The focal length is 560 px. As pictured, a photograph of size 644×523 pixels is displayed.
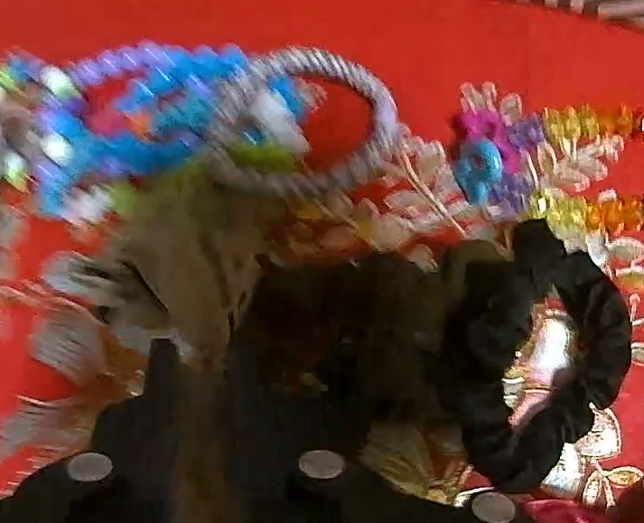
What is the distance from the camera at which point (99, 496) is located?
0.069m

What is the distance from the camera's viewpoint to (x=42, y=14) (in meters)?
0.229

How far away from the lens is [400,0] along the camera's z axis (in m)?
0.192

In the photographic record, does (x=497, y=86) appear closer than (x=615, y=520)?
No

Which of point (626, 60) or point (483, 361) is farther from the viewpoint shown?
point (626, 60)

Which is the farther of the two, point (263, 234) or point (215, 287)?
point (263, 234)

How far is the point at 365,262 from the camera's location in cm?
14.9

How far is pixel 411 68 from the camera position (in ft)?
0.595

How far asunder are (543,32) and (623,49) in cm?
3.2

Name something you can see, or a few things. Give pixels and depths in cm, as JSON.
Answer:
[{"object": "drab olive-brown fabric scrunchie", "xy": [196, 260], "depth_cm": 14.0}]

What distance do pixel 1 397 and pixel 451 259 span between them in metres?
0.151

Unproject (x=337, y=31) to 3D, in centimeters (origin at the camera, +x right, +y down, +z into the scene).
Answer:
(0.8, -8.3, 19.2)

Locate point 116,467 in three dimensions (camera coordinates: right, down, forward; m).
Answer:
(-0.029, 0.031, 0.075)

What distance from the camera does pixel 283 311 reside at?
0.488ft

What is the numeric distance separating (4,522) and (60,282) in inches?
5.15

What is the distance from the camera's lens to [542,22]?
0.586 ft

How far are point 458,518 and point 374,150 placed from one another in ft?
0.393

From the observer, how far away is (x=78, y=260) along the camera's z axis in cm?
17.8
